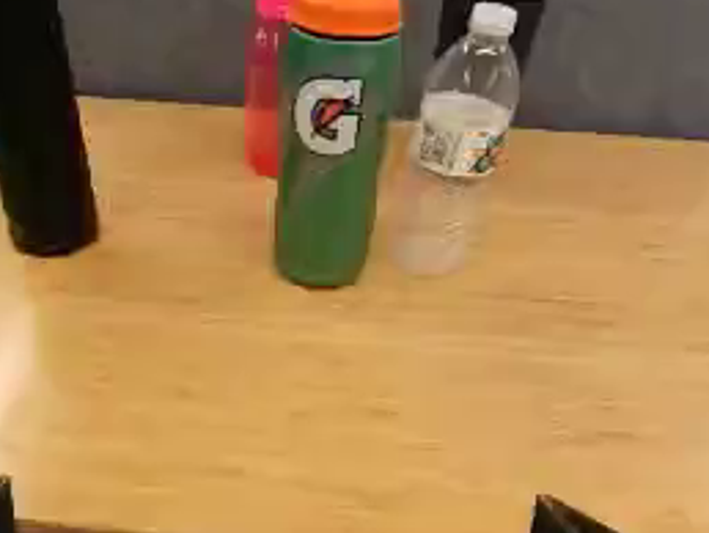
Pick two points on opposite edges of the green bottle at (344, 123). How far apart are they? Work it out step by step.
Real span ≈ 7.0 cm
Opposite edges: (280, 122), (387, 124)
Apparent span = √((387 − 280)² + (124 − 122)²) = 107 px
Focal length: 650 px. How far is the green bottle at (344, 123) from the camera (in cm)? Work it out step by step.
Distance from the camera = focal length × real span ÷ apparent span = 650 × 7.0 ÷ 107 = 42.5 cm
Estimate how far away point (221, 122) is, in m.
0.744
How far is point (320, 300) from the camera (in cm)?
49.0
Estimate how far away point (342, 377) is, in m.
0.424
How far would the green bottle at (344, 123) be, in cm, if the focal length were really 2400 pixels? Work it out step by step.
Distance from the camera = focal length × real span ÷ apparent span = 2400 × 7.0 ÷ 107 = 157.0 cm
